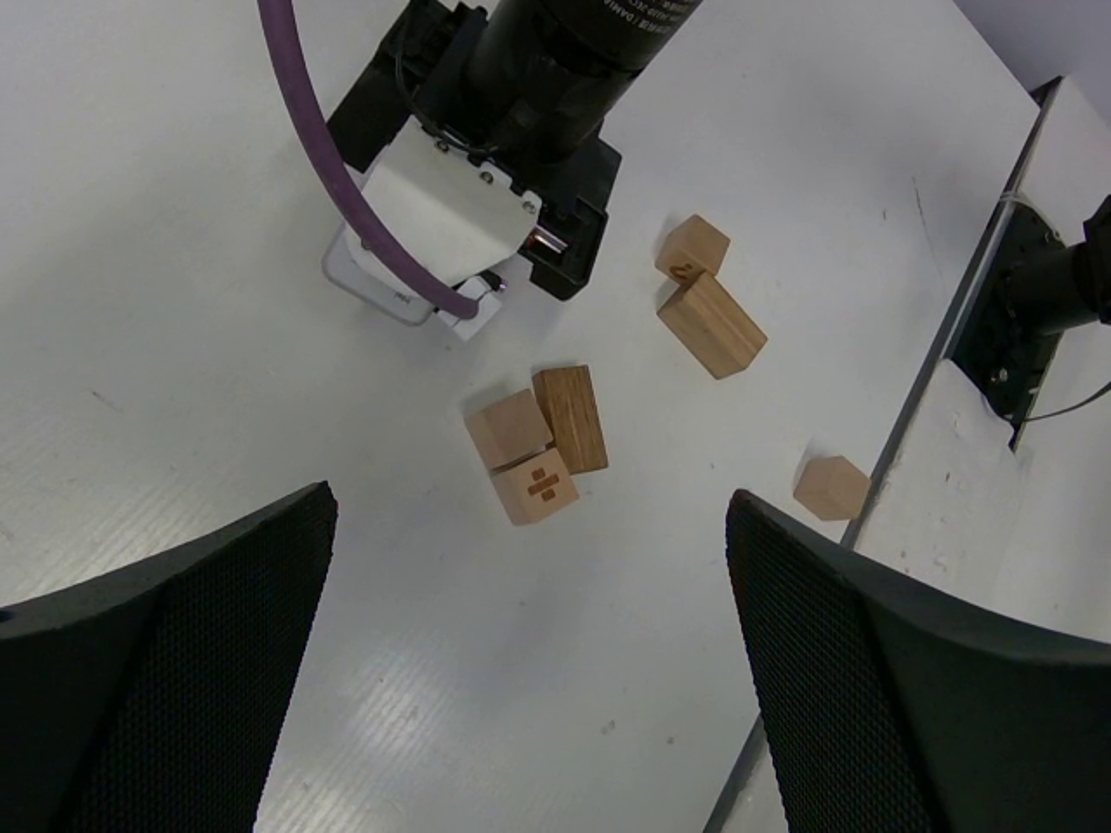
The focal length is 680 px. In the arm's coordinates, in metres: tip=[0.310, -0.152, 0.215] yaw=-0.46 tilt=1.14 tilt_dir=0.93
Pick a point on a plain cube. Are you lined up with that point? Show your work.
Plain cube: at (511, 429)
Going straight down, the gripper lands at: (385, 542)
Gap right in the picture ≈ 0.055 m
Gap up in the picture ≈ 0.057 m
Picture right, in the arm's axes = (cos(yaw), sin(yaw)) = (cos(-0.46), sin(-0.46)) = (0.896, -0.444)
Picture up, in the arm's axes = (-sin(yaw), cos(yaw)) = (0.444, 0.896)
Move = gap right * picture right + gap up * picture up = 0.055 * (0.896, -0.444) + 0.057 * (0.444, 0.896) = (0.075, 0.027) m
Target = tip + move = (0.310, -0.152) + (0.075, 0.027) = (0.385, -0.125) m
Length of the move = sqrt(0.075^2 + 0.027^2) = 0.080 m
Lined up (within 0.02 m)? 0.080 >= 0.02, so no
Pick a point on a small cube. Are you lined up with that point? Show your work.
Small cube: at (830, 490)
Going straight down, the gripper lands at: (385, 542)
Gap right in the picture ≈ 0.274 m
Gap up in the picture ≈ 0.041 m
Picture right, in the arm's axes = (cos(yaw), sin(yaw)) = (cos(-0.46), sin(-0.46)) = (0.896, -0.444)
Picture up, in the arm's axes = (-sin(yaw), cos(yaw)) = (0.444, 0.896)
Move = gap right * picture right + gap up * picture up = 0.274 * (0.896, -0.444) + 0.041 * (0.444, 0.896) = (0.264, -0.085) m
Target = tip + move = (0.310, -0.152) + (0.264, -0.085) = (0.574, -0.237) m
Length of the move = sqrt(0.264^2 + (-0.085)^2) = 0.277 m
Lined up (within 0.02 m)? 0.277 >= 0.02, so no
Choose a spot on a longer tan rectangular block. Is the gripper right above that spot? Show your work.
Longer tan rectangular block: at (703, 316)
Going straight down, the gripper lands at: (385, 542)
Gap right in the picture ≈ 0.173 m
Gap up in the picture ≈ 0.137 m
Picture right, in the arm's axes = (cos(yaw), sin(yaw)) = (cos(-0.46), sin(-0.46)) = (0.896, -0.444)
Picture up, in the arm's axes = (-sin(yaw), cos(yaw)) = (0.444, 0.896)
Move = gap right * picture right + gap up * picture up = 0.173 * (0.896, -0.444) + 0.137 * (0.444, 0.896) = (0.216, 0.046) m
Target = tip + move = (0.310, -0.152) + (0.216, 0.046) = (0.526, -0.106) m
Length of the move = sqrt(0.216^2 + 0.046^2) = 0.221 m
Lined up (within 0.02 m)? 0.221 >= 0.02, so no
